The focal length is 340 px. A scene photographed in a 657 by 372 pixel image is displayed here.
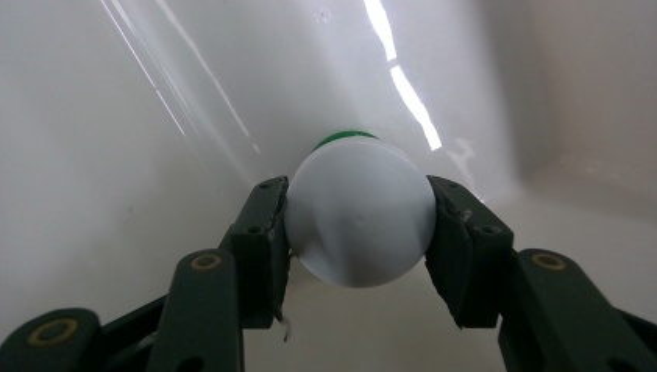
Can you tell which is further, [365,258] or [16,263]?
[16,263]

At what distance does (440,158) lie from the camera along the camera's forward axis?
0.499ft

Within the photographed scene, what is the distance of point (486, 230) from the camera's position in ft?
0.229

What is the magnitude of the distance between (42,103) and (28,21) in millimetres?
31

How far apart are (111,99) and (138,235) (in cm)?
6.2

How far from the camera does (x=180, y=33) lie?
13.5cm

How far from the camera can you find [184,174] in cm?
15.0

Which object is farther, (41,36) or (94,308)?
(94,308)

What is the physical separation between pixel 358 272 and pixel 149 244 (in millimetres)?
119

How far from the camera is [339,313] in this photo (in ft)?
0.478

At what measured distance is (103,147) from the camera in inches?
5.74

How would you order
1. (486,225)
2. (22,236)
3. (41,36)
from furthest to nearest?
1. (22,236)
2. (41,36)
3. (486,225)

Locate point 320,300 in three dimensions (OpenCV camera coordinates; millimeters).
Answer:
(-4, 53, 155)

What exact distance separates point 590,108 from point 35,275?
0.258m

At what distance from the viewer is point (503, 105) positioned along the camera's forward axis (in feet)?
0.480

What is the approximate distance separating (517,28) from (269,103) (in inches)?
4.20

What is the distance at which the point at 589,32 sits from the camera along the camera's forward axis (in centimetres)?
12.5

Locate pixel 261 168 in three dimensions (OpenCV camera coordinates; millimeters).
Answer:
(-30, -8, 151)

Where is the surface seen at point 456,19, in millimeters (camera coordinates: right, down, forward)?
(52, -67, 136)

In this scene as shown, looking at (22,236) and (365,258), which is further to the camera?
(22,236)

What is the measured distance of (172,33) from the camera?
0.441 feet

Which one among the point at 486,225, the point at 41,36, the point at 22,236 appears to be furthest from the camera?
the point at 22,236

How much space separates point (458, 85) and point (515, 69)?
2.5cm
